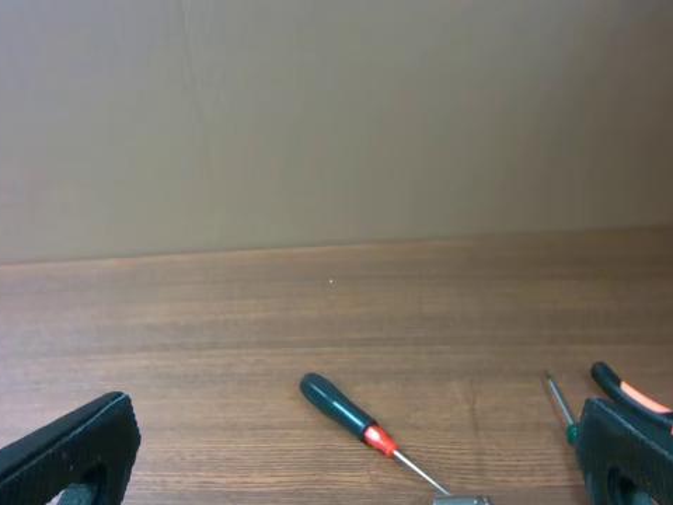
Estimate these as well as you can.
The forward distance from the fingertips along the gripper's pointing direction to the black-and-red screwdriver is 19.7 cm.
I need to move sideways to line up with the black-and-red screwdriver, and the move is 2.5 cm to the left.
